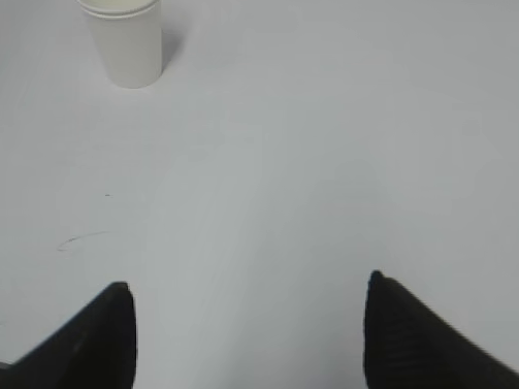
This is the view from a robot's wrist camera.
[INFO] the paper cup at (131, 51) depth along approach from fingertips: 35.9cm
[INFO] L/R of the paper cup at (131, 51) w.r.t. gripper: left
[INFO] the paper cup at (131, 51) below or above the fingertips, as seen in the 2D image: above
